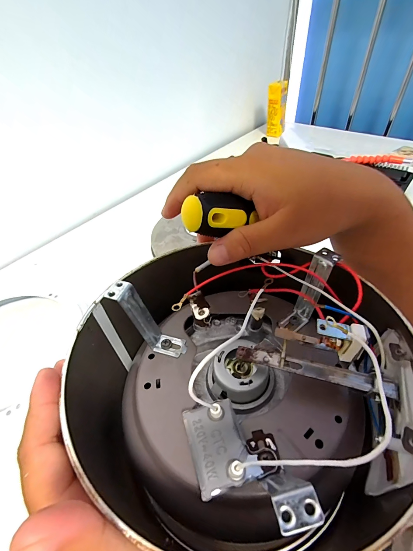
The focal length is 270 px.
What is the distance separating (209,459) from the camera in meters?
0.146

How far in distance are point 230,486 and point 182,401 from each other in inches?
2.32

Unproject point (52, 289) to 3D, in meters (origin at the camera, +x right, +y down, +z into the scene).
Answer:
(-0.209, 0.022, 0.384)

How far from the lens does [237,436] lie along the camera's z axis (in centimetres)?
15.5

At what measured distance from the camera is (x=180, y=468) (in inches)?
5.93

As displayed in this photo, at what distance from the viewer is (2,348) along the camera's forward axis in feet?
1.145

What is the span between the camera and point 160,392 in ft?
0.600

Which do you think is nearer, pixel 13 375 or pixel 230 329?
pixel 230 329

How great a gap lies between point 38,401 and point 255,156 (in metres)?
0.178

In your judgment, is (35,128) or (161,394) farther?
(35,128)

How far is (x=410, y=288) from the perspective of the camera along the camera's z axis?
230 millimetres

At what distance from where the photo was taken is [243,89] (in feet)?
3.394

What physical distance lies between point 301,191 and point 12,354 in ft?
1.236

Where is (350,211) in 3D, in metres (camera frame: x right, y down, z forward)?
(0.092, -0.040, 0.167)

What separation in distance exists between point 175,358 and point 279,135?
0.874 metres

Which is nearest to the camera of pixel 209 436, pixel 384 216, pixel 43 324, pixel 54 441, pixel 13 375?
pixel 54 441

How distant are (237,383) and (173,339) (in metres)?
0.062

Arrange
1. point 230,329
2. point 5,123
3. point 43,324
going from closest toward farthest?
point 230,329 → point 43,324 → point 5,123

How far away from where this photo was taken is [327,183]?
0.518 ft

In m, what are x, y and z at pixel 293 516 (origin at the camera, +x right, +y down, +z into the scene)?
(0.031, 0.086, 0.089)

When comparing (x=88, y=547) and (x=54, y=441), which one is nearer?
(x=88, y=547)

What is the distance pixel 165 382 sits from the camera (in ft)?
0.615

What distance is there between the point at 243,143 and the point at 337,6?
0.506 m
